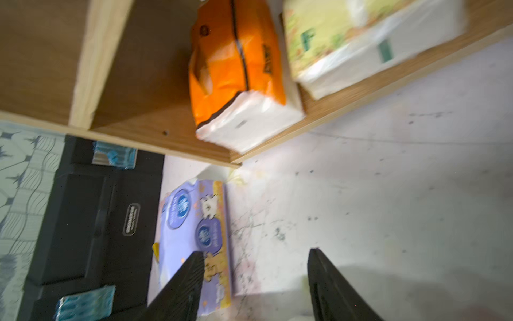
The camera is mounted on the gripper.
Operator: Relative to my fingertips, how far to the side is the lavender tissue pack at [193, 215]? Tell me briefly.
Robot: Roughly 7.3 cm to the left.
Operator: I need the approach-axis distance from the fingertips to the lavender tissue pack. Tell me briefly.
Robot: About 9.8 cm, forward only.
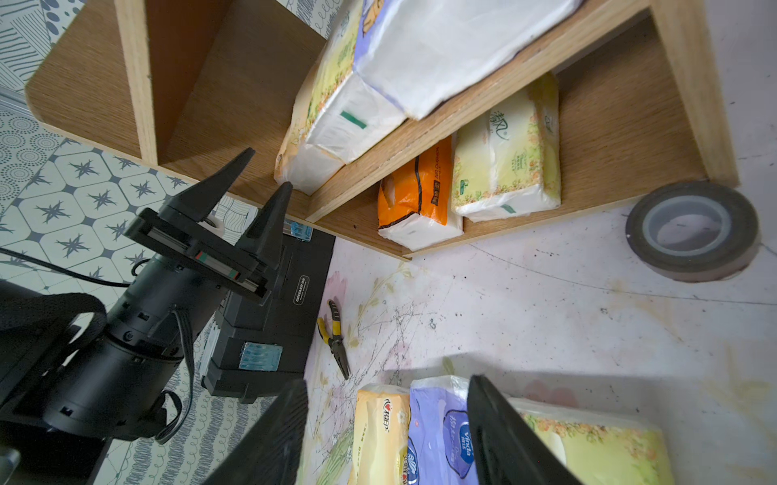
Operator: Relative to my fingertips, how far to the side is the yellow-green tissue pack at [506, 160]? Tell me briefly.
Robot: Roughly 10.7 cm to the right.
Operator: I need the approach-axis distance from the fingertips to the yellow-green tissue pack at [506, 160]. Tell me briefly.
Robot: About 18.5 cm, forward only.
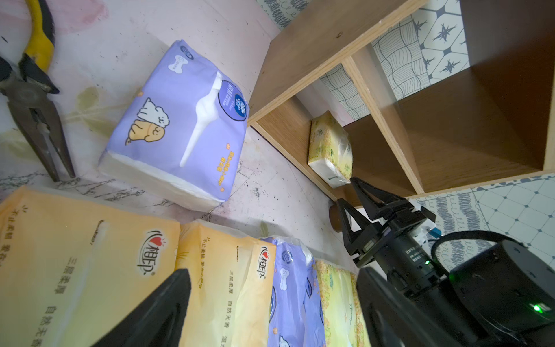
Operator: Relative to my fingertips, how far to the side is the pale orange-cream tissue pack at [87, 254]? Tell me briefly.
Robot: Roughly 11.1 cm to the left.
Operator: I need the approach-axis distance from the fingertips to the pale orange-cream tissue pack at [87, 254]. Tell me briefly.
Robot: About 1.9 cm, forward only.
